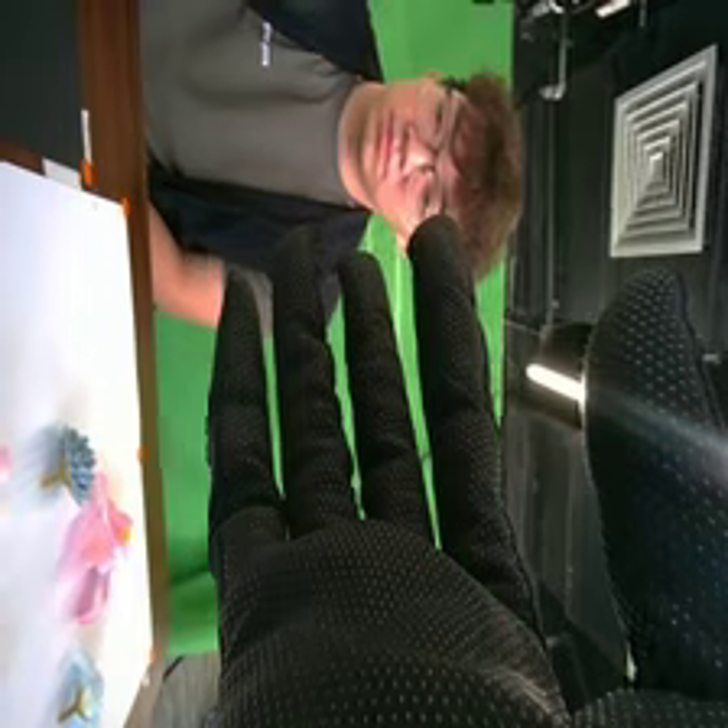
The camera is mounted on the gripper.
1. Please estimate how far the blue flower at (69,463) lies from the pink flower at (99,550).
6.3 cm
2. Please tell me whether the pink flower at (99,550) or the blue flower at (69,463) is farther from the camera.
the pink flower
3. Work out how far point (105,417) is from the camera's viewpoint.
34.1 cm
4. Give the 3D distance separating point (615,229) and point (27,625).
209.1 cm
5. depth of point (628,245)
168.9 cm
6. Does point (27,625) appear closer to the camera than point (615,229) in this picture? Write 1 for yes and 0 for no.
1
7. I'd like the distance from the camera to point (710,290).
150.0 cm
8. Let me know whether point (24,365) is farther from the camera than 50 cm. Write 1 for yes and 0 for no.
0
